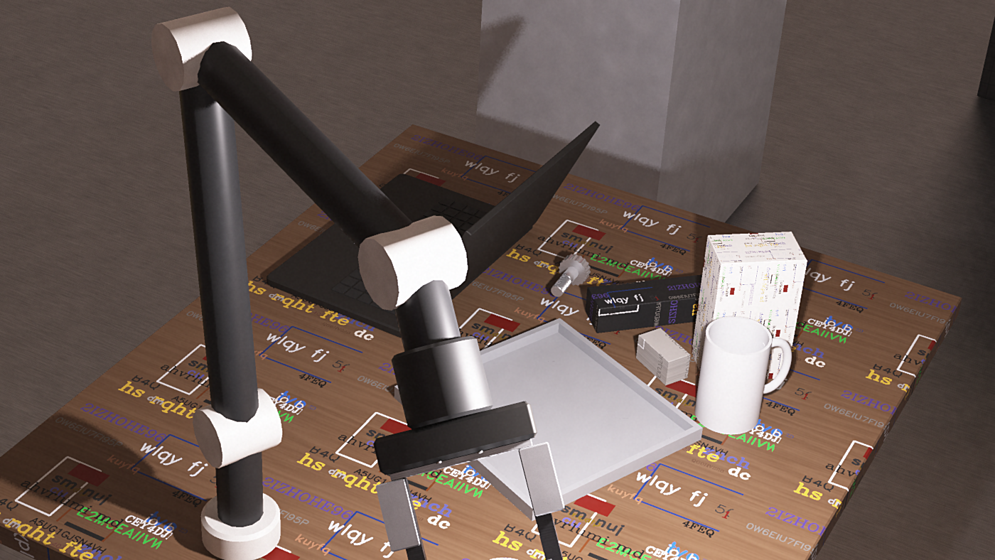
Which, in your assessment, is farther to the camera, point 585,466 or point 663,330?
point 663,330

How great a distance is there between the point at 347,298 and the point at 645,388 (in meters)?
0.389

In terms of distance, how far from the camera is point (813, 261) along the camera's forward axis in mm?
2367

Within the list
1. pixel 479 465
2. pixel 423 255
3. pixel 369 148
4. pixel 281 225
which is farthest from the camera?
pixel 369 148

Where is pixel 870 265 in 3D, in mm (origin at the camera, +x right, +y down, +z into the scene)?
(743, -29, 3629)

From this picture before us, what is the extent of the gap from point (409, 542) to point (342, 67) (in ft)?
9.372

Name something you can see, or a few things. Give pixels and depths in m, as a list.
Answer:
- box (663, 356): 2.117 m
- mug (736, 374): 2.012 m

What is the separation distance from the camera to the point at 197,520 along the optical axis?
189.5 centimetres

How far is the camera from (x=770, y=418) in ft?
6.848

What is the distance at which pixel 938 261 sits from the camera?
3.655 metres

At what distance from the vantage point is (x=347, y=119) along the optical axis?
13.147 feet

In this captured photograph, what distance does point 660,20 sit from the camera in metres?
3.096

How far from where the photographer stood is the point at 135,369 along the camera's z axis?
2.103 metres

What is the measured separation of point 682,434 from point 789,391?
17.6 centimetres

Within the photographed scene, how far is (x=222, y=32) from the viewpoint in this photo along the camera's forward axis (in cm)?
158.0

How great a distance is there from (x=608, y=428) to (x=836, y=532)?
40.74 inches

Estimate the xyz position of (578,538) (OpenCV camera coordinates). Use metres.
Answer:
(0.084, 0.270, 1.903)

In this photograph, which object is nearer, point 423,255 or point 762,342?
point 423,255
